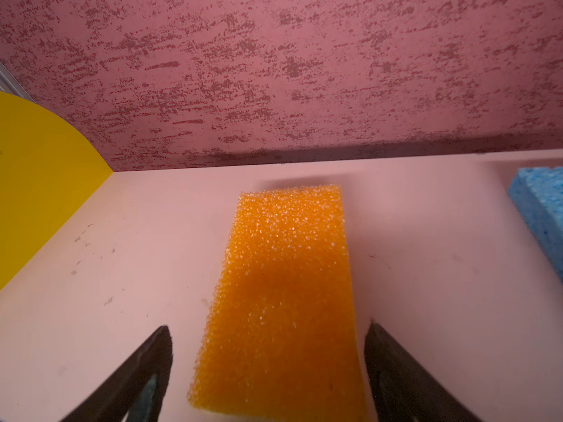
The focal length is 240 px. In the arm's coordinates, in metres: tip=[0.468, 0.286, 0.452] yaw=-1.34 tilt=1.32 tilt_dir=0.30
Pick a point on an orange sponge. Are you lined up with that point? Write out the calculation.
Orange sponge: at (281, 292)
Where the gripper would land if it went straight down: (271, 350)
Gap right in the image ≈ 0.006 m
Gap up in the image ≈ 0.023 m
Image right, in the arm's axes = (cos(yaw), sin(yaw)) = (cos(-1.34), sin(-1.34)) = (0.229, -0.973)
Image up, in the arm's axes = (-sin(yaw), cos(yaw)) = (0.973, 0.229)
Move = gap right × image right + gap up × image up = 0.006 × (0.229, -0.973) + 0.023 × (0.973, 0.229) = (0.024, -0.001) m
New position = tip + move = (0.468, 0.286) + (0.024, -0.001) = (0.492, 0.285) m
Length of the move = √(0.024² + (-0.001)²) = 0.024 m
Lined up (within 0.02 m)? 0.024 ≥ 0.02, so no
